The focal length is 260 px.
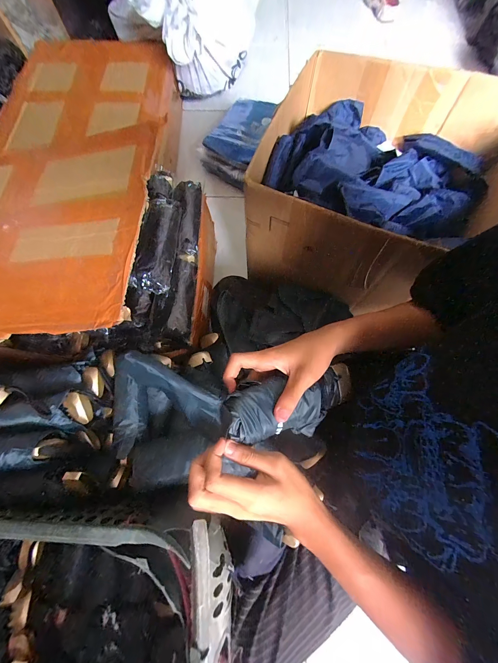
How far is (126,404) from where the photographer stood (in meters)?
0.393

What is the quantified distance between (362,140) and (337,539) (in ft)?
2.193

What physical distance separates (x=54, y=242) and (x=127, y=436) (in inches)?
12.42

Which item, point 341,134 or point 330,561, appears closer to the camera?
point 330,561

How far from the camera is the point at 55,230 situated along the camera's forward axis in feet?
1.334

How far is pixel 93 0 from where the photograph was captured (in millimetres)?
731

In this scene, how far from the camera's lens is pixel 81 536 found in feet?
0.854

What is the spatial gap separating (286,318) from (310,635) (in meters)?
0.511

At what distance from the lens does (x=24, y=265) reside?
394 millimetres

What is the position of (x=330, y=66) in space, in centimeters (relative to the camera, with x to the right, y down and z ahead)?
(14.5, -47.6, 46.4)

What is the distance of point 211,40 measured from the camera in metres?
0.712

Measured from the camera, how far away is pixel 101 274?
0.353 metres

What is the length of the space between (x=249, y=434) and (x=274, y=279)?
34.5 cm

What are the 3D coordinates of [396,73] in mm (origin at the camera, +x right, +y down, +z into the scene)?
(271, -474, 476)

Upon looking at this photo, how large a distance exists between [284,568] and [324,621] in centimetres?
8.9

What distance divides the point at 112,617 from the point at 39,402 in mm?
386

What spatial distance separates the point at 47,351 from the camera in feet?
1.531

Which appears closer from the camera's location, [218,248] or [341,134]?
[341,134]

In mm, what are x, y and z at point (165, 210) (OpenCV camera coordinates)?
(-157, -228, 487)

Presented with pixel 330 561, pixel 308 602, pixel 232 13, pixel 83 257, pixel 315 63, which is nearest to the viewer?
pixel 330 561

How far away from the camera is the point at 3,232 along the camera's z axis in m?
0.430

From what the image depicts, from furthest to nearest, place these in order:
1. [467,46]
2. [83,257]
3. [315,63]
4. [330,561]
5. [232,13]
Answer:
1. [467,46]
2. [232,13]
3. [315,63]
4. [83,257]
5. [330,561]
